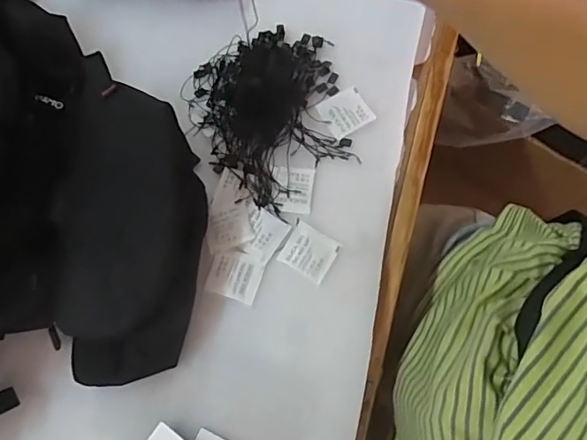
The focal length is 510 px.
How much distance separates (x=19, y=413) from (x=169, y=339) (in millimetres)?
131

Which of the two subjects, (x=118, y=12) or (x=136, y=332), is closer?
(x=136, y=332)

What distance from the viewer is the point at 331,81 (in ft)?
1.555

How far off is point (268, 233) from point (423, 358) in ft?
0.520

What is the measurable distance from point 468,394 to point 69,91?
389 millimetres

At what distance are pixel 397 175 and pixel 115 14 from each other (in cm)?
31.9

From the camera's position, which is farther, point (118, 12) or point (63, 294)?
point (118, 12)

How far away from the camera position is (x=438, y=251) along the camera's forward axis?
19.62 inches

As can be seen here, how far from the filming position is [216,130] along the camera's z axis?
0.446 m

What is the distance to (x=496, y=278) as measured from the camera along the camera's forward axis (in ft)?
1.282

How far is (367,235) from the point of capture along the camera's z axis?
1.421 ft

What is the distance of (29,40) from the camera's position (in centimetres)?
41.4

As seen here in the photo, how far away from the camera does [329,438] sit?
397mm

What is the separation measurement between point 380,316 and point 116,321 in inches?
8.31

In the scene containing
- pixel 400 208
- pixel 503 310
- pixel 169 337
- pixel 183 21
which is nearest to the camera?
pixel 503 310

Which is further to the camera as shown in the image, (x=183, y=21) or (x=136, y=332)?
(x=183, y=21)

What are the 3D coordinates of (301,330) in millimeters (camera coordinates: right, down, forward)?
(6, 90, 416)

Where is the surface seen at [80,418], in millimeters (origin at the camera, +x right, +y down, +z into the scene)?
(-168, 157, 397)

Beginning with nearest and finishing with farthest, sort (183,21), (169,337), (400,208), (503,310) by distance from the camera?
(503,310)
(169,337)
(400,208)
(183,21)

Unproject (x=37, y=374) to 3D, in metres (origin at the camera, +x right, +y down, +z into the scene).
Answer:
(-0.207, 0.125, 0.406)

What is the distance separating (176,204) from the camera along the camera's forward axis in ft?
1.405

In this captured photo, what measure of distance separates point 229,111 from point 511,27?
0.782 ft

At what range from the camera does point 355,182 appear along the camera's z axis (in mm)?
449
